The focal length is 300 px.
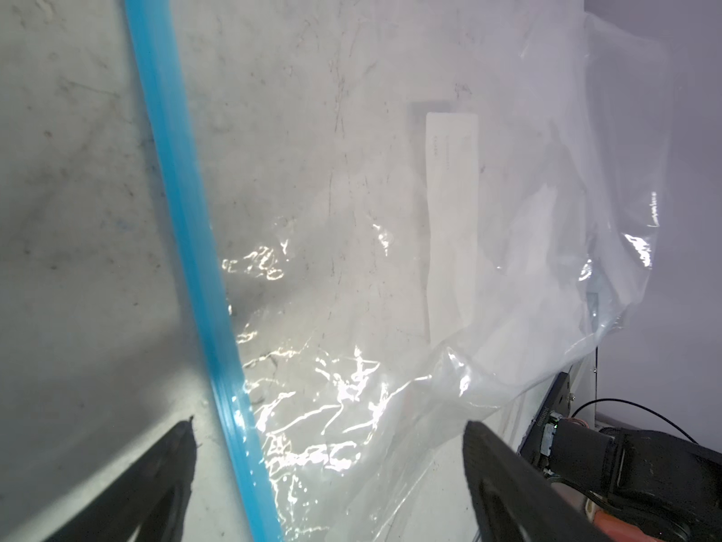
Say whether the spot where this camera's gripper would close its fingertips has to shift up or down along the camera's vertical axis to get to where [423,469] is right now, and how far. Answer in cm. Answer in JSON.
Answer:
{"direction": "down", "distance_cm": 8.2}

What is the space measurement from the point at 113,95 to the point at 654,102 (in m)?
0.63

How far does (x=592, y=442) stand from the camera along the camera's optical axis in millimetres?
384

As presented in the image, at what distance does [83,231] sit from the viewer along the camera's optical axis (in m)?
0.08

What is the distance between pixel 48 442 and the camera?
0.08 meters

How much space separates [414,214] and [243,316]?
4.66 inches

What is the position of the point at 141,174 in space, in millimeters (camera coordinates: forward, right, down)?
(90, -70, -29)

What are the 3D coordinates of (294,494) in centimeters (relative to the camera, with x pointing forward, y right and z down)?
(14.4, -3.2, 10.0)

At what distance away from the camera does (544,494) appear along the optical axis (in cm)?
7.0

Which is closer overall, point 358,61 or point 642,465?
point 358,61

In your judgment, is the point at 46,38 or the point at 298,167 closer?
the point at 46,38

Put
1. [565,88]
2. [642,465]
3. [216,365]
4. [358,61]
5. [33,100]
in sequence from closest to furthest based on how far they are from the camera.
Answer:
1. [33,100]
2. [216,365]
3. [358,61]
4. [642,465]
5. [565,88]

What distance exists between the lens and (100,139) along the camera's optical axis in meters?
0.08

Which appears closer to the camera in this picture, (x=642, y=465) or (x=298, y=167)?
(x=298, y=167)

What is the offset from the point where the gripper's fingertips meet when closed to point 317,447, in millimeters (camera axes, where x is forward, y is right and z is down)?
(58, -13, 33)

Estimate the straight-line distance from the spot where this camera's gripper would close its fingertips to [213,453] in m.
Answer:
0.06

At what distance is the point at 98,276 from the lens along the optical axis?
8.5 cm

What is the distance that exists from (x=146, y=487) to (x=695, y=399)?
33.56 inches

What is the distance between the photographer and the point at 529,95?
0.31 metres

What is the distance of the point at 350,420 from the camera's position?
0.17m

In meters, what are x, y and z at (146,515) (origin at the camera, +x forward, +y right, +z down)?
(0.067, -0.050, 0.053)

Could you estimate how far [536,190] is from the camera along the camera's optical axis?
339 millimetres

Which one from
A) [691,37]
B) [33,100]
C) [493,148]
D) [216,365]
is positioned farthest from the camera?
[691,37]

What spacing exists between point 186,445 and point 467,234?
0.22 meters

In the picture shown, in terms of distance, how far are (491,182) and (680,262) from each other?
18.28 inches

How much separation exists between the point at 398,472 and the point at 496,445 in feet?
0.47

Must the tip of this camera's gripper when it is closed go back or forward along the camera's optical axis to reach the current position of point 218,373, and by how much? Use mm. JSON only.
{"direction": "forward", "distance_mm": 19}
